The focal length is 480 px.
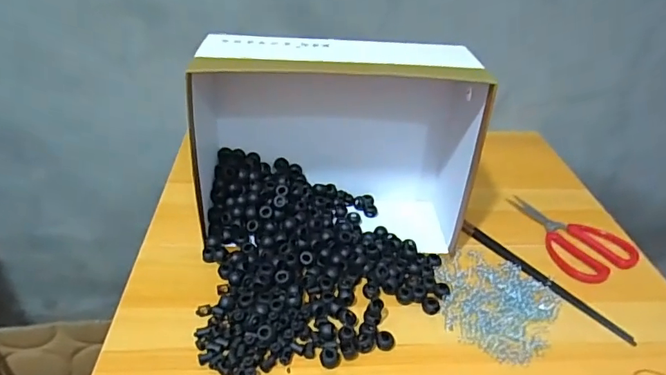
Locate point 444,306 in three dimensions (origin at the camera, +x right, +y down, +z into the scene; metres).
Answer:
(0.115, 0.123, 0.500)

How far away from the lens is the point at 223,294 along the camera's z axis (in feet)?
1.63

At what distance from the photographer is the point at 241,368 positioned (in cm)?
42.2

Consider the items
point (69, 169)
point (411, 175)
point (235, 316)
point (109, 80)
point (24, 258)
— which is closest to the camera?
point (235, 316)

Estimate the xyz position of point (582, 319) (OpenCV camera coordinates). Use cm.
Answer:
(25.5, 13.5, 49.4)

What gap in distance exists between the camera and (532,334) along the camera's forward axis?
0.47 metres

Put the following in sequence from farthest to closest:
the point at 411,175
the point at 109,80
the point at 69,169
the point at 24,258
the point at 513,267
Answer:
the point at 24,258, the point at 69,169, the point at 109,80, the point at 411,175, the point at 513,267

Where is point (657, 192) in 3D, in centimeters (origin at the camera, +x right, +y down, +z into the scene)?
(64.5, 1.0, 96.3)

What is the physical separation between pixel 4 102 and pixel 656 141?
1121mm

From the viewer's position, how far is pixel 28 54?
2.303 ft

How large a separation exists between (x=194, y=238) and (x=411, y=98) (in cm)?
30.2

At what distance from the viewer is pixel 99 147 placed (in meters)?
0.79

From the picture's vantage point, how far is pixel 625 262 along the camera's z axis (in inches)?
22.60

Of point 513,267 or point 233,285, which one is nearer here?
point 233,285

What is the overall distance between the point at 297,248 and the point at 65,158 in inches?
20.02

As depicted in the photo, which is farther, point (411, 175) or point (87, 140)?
point (87, 140)

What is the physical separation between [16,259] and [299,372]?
0.78 meters

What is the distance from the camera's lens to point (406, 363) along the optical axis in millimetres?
447

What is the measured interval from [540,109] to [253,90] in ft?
1.67

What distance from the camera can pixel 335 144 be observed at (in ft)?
2.00

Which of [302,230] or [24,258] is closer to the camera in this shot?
[302,230]

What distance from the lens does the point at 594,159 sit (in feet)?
2.95

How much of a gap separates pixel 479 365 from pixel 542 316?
3.89 inches
